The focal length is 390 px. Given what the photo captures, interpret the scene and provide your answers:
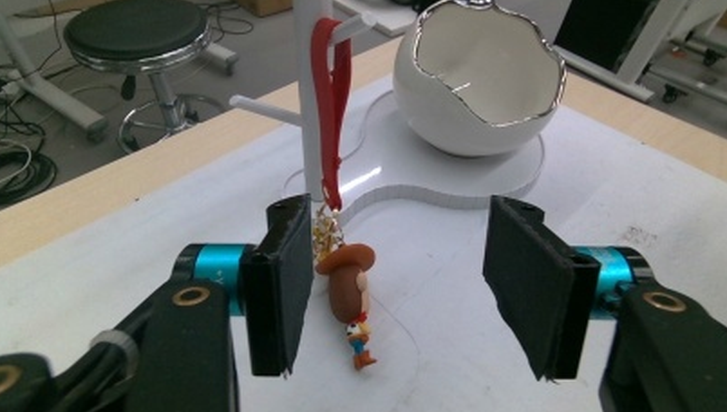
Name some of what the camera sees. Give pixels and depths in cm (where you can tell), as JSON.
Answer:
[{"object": "keychain", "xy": [351, 297], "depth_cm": 23.0}, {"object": "gold chain", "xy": [326, 237]}, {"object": "red strap", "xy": [331, 100], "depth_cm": 21.0}]

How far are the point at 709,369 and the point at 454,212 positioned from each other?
0.263 m

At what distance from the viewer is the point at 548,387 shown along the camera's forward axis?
0.227 metres

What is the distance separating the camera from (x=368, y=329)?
22.5cm

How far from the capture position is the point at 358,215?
12.05 inches

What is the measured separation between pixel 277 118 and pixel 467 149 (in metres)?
0.154

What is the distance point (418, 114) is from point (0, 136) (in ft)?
5.130

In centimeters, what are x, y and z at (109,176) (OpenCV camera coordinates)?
(-22.3, -2.6, 34.2)

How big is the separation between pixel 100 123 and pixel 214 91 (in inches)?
16.61

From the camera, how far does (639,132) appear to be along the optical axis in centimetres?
43.4

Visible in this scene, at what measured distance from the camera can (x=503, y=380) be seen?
22.8 centimetres

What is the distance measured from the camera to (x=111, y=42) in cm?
85.5

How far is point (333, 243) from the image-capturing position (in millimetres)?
252

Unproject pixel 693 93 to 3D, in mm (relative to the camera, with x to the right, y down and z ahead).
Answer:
(1370, -469, 1623)

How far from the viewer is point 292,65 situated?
171.0 cm

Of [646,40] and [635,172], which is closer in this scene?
[635,172]

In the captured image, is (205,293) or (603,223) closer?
(205,293)

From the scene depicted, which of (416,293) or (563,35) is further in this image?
(563,35)
